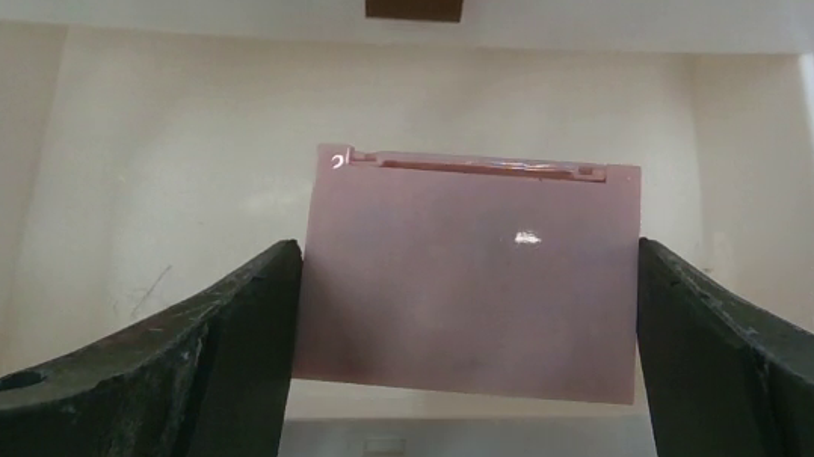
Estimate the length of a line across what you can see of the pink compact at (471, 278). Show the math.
True size ≈ 5.4 cm
Endpoints: (463, 391), (480, 158)
Size in the image = √((480 − 463)² + (391 − 158)²) = 234 px
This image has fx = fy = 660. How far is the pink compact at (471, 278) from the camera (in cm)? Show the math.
Distance = focal length × true size / size in the image = 660 × 5.4 / 234 = 15.2 cm
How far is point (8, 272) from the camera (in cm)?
19.4
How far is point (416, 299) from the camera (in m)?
0.15
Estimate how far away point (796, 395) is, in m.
0.07
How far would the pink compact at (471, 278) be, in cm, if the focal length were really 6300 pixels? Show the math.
Distance = focal length × true size / size in the image = 6300 × 5.4 / 234 = 145.4 cm
